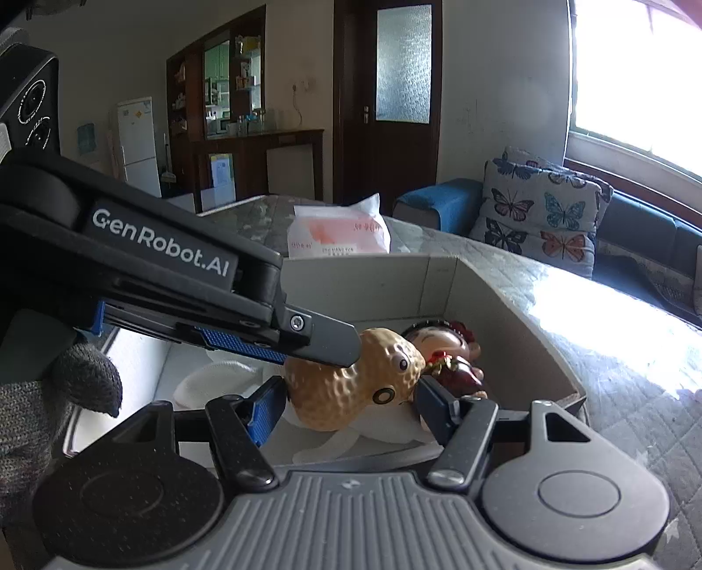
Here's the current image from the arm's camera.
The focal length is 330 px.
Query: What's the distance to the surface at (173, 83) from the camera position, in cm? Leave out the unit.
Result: 322.7
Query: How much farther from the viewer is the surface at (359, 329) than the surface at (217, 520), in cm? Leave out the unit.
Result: 25.8
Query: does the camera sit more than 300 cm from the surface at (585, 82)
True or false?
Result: False.
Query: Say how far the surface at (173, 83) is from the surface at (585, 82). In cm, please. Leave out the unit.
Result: 472.2
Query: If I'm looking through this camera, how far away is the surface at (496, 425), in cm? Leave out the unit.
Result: 8.4
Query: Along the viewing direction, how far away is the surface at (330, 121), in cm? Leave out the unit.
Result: 219.3
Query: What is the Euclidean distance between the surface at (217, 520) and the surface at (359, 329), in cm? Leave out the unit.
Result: 26.0
